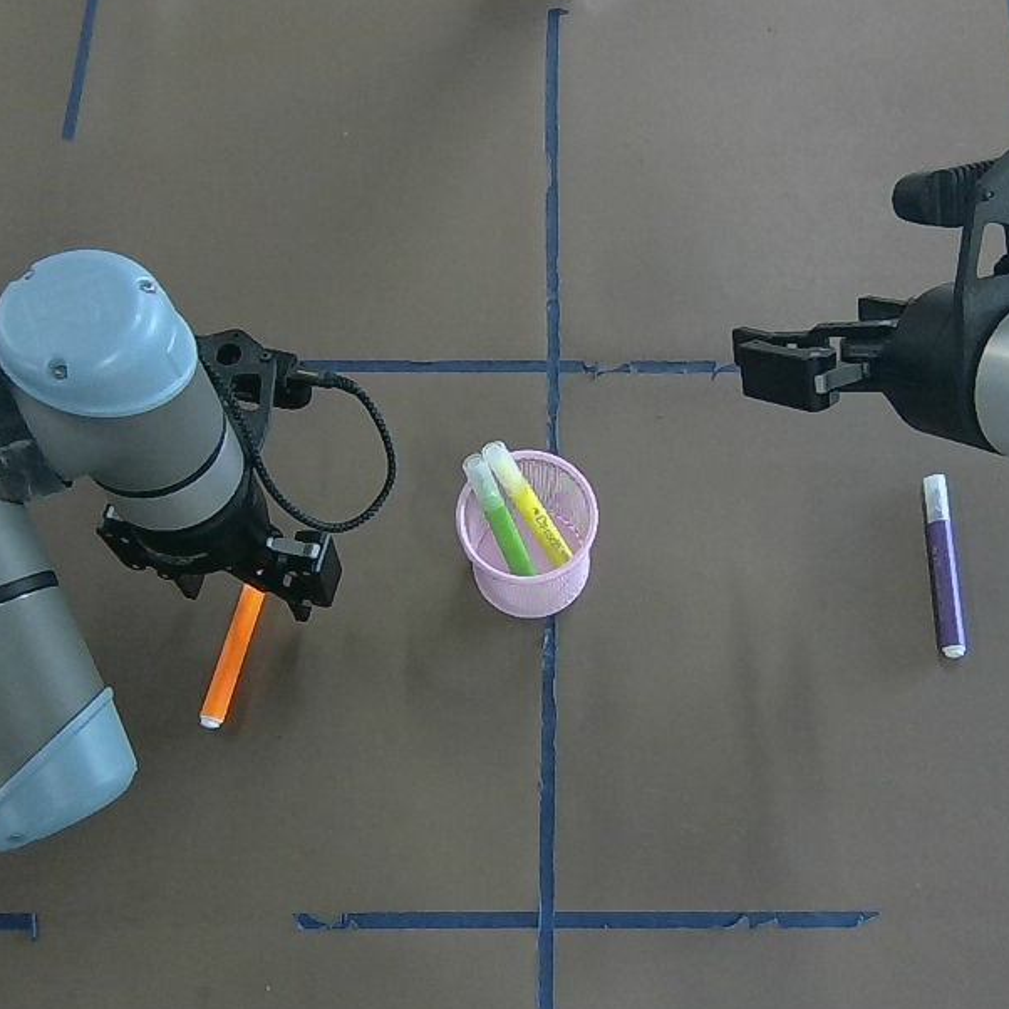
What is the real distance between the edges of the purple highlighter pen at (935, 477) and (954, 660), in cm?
13.5
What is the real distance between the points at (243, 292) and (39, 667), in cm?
46.8
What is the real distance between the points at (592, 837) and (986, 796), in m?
0.266
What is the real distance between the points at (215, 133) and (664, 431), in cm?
45.4
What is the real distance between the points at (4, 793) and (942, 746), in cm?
57.6
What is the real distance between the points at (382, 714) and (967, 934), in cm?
41.1
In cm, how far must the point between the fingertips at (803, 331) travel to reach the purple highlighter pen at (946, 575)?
25.1
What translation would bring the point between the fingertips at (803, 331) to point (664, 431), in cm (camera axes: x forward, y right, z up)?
20.6, -6.6, -4.5
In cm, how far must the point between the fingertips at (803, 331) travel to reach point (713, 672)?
25.8
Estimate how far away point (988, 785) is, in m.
0.789
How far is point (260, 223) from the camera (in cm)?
93.9
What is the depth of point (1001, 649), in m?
0.824
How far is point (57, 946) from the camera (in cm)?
74.7
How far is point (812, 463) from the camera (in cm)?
87.0
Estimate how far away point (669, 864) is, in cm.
76.7
